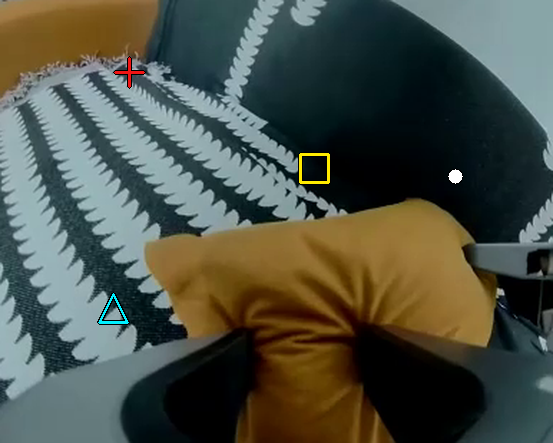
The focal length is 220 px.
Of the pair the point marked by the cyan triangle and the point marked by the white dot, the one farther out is the point marked by the white dot.
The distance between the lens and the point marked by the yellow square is 0.35 metres.
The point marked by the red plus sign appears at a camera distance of 0.33 metres.
